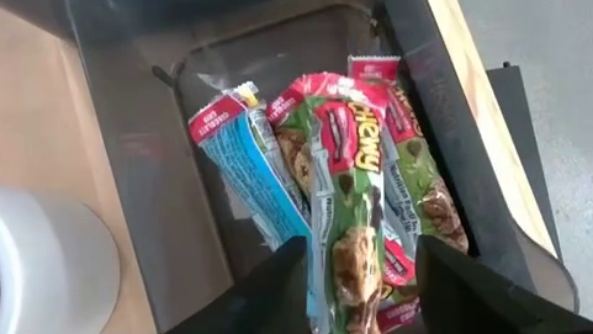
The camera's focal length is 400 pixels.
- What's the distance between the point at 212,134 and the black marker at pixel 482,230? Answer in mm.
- This photo doesn't show any black marker.
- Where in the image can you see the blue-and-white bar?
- 250,162
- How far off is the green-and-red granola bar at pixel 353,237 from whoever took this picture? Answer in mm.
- 154 mm
